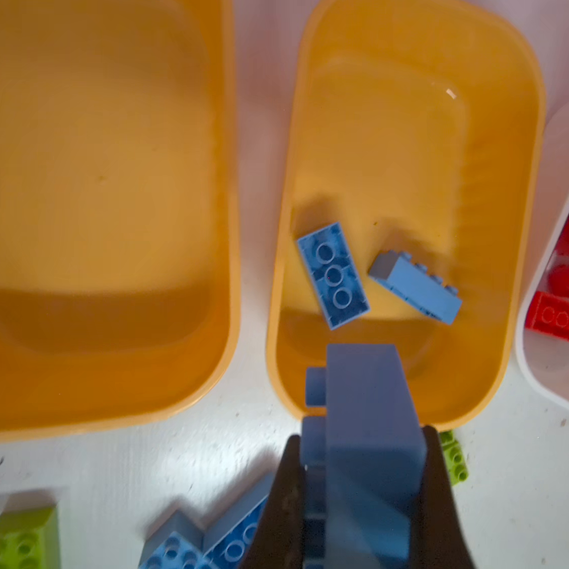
- If I tell you to grab whichever is farther right in the image, which do you take, the blue lego near 325,251 or the red lego near 561,318?
- The red lego
- Reading the image from its left edge, does the red lego near 561,318 come later than the blue lego near 325,251?
- Yes
